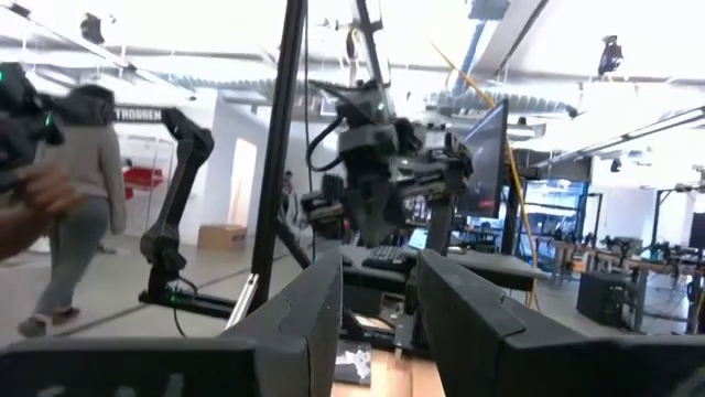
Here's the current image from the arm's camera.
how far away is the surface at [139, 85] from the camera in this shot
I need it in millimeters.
5277 mm.
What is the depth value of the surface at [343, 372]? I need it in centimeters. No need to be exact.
59 cm.
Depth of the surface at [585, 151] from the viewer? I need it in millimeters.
5247 mm.
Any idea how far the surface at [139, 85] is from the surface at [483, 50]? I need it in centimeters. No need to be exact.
480 cm.
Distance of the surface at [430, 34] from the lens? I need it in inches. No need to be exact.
145 in.
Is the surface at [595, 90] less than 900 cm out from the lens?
Yes.
